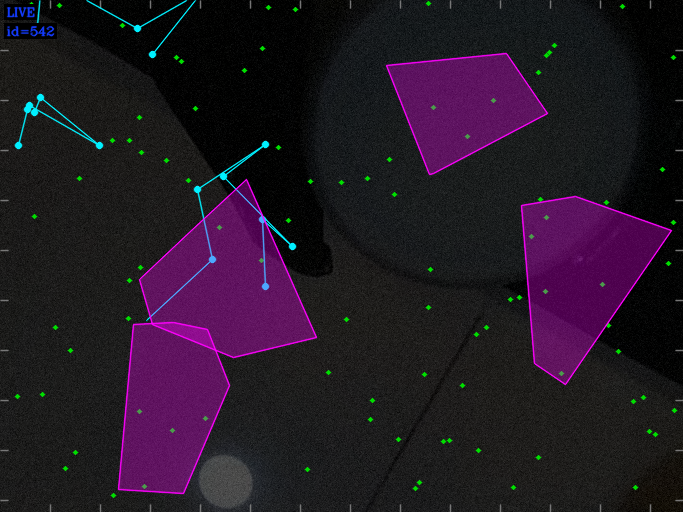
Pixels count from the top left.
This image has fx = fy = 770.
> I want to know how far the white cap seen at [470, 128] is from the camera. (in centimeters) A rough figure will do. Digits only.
7
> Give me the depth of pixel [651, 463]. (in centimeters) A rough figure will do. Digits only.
70
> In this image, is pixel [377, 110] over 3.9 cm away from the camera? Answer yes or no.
Yes
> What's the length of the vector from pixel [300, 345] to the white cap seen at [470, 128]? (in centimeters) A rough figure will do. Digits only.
66
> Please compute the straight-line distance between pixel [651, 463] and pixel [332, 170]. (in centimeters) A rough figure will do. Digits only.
72
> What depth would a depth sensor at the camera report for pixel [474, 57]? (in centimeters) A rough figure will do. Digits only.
7
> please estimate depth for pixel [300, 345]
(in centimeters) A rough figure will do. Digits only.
72
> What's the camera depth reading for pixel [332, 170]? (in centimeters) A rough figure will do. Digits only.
8
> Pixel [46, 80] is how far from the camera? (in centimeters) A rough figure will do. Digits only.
73
